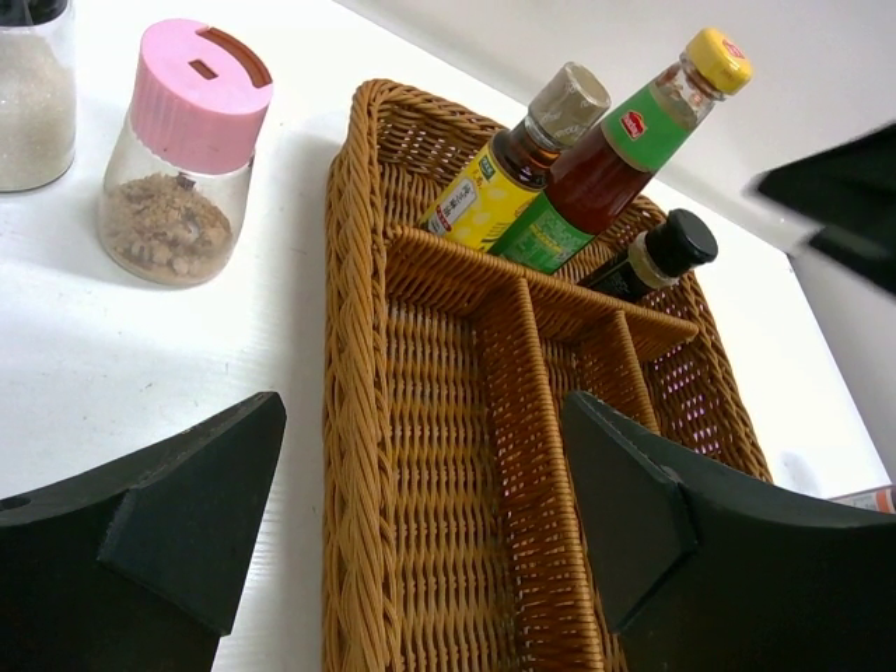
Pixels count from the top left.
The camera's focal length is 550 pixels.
Q: Please, the length of the pink-capped jar @ (178, 174)? [cm] Roughly is fine.
A: Best guess, 11 centimetres.
Q: Guess how far the pink-capped jar @ (178, 174) is from the lens. [cm] Roughly is fine.
A: Maybe 21 centimetres.
Q: How far away from the viewer does the brown wicker tray @ (455, 567) sit? [cm] Roughly is fine.
A: Approximately 27 centimetres.
